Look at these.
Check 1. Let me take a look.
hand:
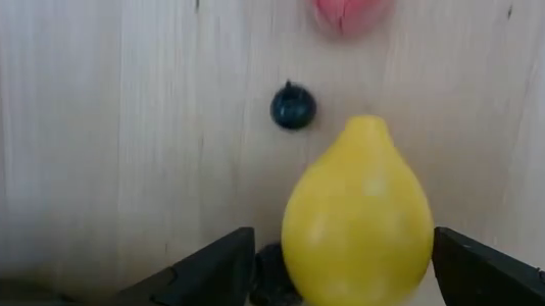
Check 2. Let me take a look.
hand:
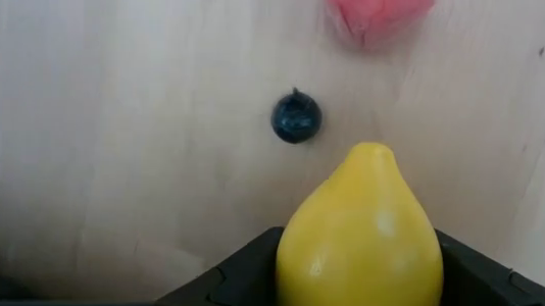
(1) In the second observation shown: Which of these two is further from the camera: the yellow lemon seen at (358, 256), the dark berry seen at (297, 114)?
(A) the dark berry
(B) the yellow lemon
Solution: A
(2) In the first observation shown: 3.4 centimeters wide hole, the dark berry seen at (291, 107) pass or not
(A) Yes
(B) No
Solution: A
